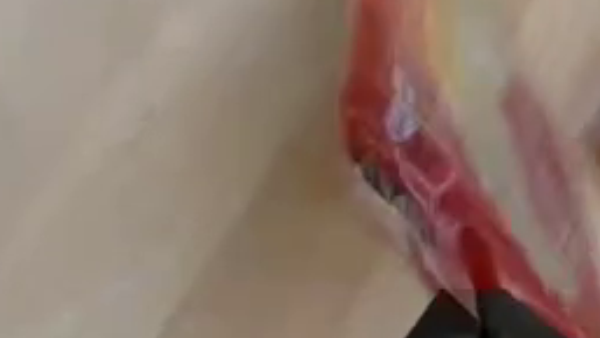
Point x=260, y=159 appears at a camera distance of 218mm.
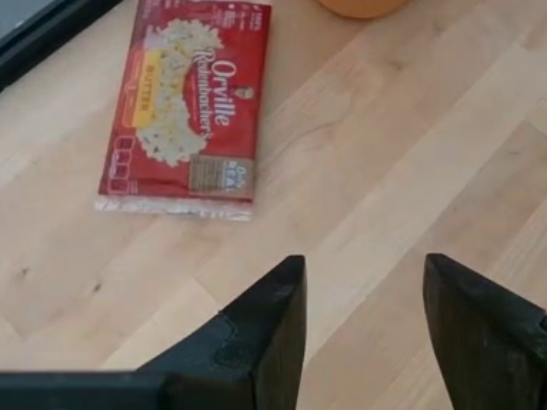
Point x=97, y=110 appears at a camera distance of 355mm.
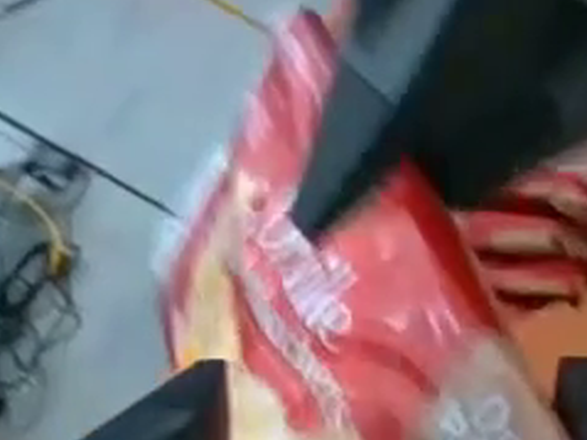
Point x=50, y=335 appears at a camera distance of 2376mm.
